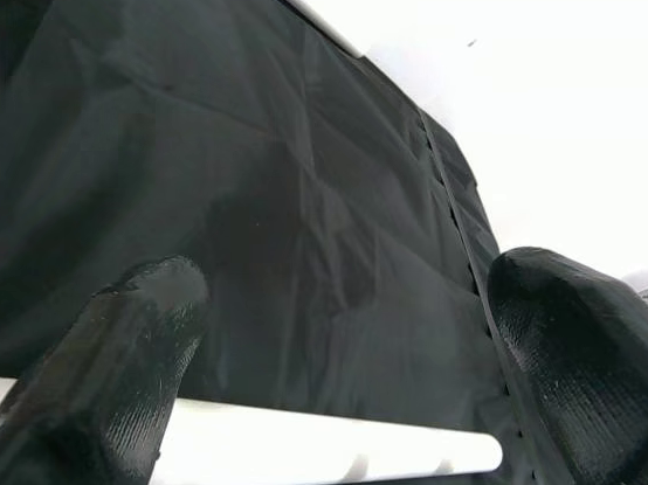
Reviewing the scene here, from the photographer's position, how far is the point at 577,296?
73 mm

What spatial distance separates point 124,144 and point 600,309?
0.205m

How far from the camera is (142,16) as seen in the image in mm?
274

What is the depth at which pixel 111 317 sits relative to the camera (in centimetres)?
6.6

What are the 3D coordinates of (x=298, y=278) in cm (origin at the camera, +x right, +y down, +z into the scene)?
(-1.4, 2.0, 26.2)

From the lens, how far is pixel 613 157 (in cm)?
86.1

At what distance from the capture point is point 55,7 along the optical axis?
0.740 feet

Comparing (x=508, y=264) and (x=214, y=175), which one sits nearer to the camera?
(x=508, y=264)

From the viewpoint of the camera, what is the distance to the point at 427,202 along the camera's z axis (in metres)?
0.512

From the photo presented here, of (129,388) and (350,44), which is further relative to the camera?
(350,44)

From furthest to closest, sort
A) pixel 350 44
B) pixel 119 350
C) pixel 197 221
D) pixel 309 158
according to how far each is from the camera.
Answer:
pixel 350 44
pixel 309 158
pixel 197 221
pixel 119 350

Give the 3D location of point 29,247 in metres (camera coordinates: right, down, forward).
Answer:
(-0.102, 0.002, 0.160)

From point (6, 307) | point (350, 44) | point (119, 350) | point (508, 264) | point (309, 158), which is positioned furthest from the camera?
point (350, 44)

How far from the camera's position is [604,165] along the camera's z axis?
2.861 feet

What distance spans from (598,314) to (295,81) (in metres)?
0.360

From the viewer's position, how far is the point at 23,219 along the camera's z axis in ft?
0.534

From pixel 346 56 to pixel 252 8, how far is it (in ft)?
0.593

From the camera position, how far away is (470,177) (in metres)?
0.722

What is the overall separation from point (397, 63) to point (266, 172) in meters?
0.431

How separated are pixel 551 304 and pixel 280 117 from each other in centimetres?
28.7

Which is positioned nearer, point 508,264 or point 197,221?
point 508,264

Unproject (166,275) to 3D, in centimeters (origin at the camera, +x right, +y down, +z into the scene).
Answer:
(-2.8, 0.6, 8.4)
